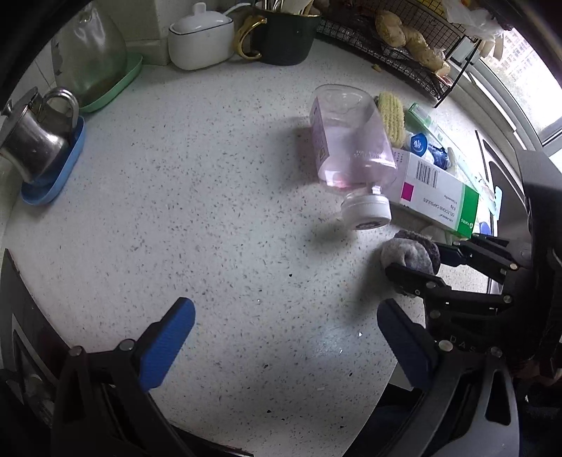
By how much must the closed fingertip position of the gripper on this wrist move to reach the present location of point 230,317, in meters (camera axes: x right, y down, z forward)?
(-0.039, 0.026, 0.016)

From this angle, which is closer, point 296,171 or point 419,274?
point 419,274

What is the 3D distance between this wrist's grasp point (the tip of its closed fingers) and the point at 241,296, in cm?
3.9

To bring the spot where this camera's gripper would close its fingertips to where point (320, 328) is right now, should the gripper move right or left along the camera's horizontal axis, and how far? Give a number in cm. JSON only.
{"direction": "right", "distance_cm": 2.9}

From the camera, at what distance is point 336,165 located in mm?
151

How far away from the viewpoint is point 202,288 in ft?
0.49

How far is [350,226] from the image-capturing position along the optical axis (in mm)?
157

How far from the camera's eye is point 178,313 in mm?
88

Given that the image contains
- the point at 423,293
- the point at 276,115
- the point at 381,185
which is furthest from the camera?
the point at 276,115

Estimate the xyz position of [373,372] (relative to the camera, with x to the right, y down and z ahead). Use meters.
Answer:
(0.081, 0.124, 0.151)

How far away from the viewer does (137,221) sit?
150 millimetres

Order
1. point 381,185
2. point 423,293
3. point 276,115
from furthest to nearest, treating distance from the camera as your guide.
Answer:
point 276,115 → point 381,185 → point 423,293

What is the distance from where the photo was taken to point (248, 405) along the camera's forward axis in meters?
0.13

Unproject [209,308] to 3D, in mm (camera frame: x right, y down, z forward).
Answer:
(-55, 55, 146)

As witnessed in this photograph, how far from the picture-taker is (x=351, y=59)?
0.26m

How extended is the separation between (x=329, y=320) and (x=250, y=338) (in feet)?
0.21

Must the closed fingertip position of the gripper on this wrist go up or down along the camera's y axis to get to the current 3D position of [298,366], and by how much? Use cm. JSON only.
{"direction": "down", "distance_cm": 6.8}

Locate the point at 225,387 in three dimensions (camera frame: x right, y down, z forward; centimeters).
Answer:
(-4.5, 11.9, 13.2)

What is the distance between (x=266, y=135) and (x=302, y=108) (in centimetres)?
5.9

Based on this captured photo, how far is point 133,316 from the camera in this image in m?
0.13

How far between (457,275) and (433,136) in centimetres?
18.1

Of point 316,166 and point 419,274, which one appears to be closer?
point 419,274

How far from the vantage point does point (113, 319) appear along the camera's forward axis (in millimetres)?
127

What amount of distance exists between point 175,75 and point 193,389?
1.120 feet

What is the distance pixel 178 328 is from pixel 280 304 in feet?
0.28

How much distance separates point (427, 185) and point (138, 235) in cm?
26.4
